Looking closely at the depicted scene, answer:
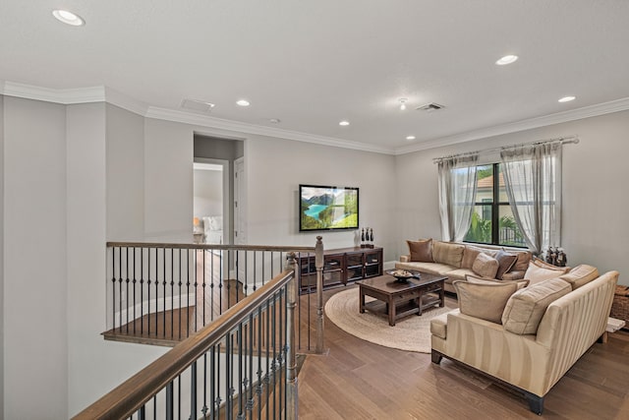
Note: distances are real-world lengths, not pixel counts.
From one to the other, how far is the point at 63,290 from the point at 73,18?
2.95 meters

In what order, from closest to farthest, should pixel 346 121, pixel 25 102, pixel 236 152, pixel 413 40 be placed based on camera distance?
1. pixel 413 40
2. pixel 25 102
3. pixel 346 121
4. pixel 236 152

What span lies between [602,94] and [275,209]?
4615 mm

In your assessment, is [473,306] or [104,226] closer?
[473,306]

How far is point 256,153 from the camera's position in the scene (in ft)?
16.2

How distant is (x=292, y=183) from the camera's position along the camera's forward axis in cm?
536

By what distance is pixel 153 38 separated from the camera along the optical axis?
7.89 feet

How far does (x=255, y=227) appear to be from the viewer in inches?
194

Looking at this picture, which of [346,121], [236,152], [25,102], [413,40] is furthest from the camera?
[236,152]

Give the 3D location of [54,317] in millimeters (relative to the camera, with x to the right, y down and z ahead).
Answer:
(-3006, 1239, 3477)

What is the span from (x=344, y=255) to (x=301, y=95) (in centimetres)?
291

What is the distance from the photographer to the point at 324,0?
1.97 meters

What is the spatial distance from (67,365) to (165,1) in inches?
158

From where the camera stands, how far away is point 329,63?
2.79 meters

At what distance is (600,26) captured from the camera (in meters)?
2.22

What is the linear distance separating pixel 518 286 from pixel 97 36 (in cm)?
401

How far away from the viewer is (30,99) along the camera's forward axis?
3.37 meters

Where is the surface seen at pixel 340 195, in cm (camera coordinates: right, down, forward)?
(51, -29, 591)

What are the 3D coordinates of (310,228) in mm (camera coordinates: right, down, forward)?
(-81, 341, 5496)

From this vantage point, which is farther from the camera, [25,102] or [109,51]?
[25,102]

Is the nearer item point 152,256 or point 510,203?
point 152,256

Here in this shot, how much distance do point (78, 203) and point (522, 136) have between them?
6.32 meters

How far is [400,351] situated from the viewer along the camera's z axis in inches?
120
